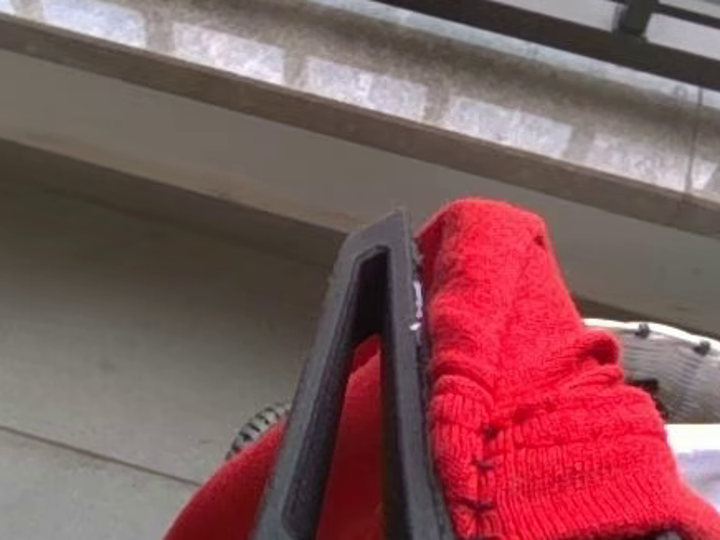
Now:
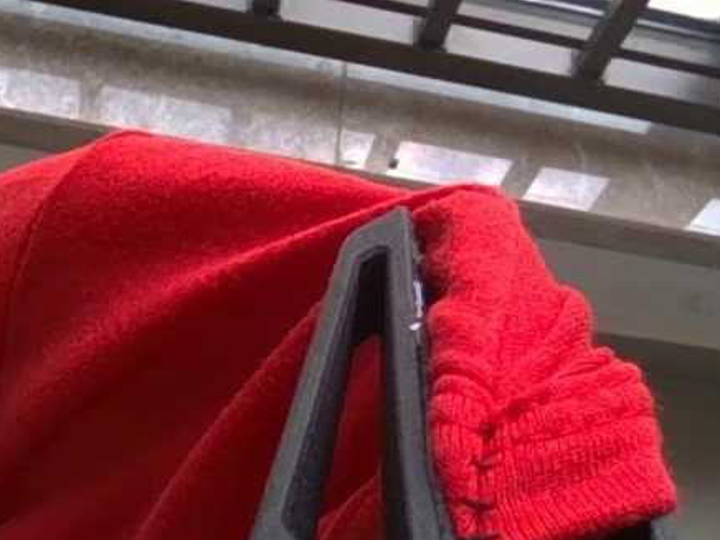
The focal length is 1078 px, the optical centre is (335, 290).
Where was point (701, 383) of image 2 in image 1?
out of view
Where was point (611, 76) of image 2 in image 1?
out of view
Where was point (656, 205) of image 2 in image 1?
out of view
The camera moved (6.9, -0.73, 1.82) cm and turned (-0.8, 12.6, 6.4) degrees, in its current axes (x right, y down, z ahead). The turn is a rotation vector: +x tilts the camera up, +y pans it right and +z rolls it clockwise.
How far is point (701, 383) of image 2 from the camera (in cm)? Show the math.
Same point in image 1: out of view, so can't triangulate
Estimated depth ≈ 112.4 cm
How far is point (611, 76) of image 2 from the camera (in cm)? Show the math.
Same point in image 1: out of view, so can't triangulate
Estimated depth ≈ 84.1 cm
